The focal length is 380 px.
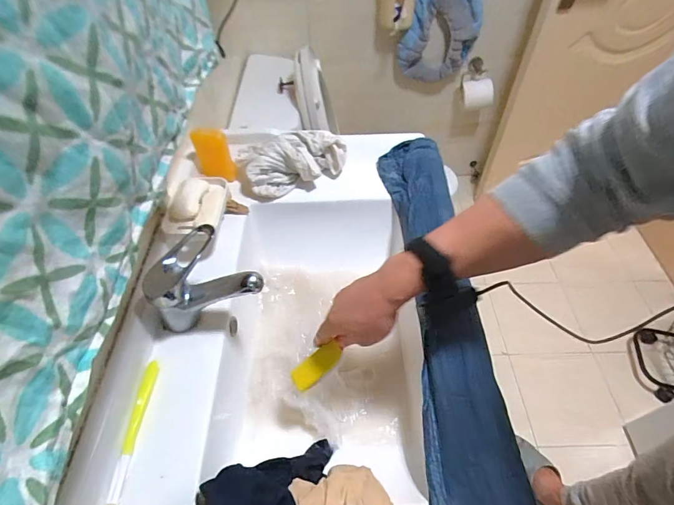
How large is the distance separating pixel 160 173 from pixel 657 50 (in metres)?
1.801

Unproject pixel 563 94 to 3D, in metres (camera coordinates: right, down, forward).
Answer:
(0.868, -0.606, 1.472)

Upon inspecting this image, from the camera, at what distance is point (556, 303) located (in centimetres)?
168.0

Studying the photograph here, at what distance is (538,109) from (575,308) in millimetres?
854

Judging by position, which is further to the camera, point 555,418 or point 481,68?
point 481,68

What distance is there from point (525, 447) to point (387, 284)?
3.532 feet

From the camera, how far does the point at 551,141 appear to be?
159.7cm

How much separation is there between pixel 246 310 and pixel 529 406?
1085mm

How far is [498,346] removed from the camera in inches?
55.68

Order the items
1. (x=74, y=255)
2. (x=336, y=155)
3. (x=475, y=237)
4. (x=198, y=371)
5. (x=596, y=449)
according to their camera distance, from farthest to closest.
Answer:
1. (x=596, y=449)
2. (x=336, y=155)
3. (x=198, y=371)
4. (x=475, y=237)
5. (x=74, y=255)

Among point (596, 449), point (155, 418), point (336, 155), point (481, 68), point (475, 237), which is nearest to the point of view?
point (475, 237)

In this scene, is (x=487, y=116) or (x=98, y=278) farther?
(x=487, y=116)

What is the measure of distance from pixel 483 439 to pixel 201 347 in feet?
1.315

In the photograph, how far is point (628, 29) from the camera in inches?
51.59

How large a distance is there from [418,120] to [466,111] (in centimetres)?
22.9

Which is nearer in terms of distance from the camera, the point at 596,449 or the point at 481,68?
the point at 596,449

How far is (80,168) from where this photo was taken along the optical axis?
0.672 feet

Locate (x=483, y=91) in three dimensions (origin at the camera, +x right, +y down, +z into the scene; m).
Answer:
(0.613, -0.676, 1.611)

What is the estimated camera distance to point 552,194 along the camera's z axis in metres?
0.364

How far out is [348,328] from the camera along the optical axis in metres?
0.464

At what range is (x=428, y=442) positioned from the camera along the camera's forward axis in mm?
458

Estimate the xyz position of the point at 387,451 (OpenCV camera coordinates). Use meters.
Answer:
(0.071, 0.276, 0.534)

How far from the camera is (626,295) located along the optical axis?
1.618 m
